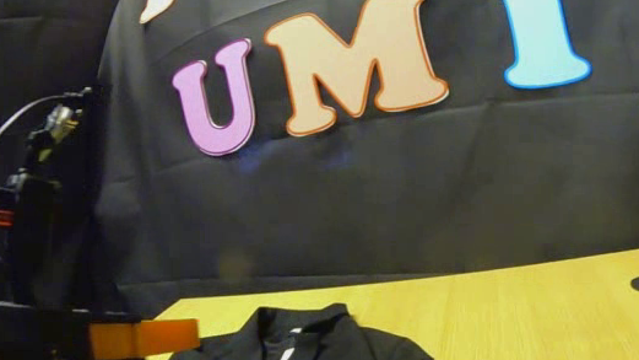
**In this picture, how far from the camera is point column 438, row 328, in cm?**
The depth is 49.3 cm.

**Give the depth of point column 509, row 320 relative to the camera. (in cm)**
It's 45.5 cm away.

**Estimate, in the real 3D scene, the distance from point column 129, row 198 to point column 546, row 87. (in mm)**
roughly 1207 mm

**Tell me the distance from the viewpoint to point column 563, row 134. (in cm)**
Point column 563, row 134 sits about 64.5 cm away.

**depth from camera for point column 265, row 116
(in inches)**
About 37.6 in.

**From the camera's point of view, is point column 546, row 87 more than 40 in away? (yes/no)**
no

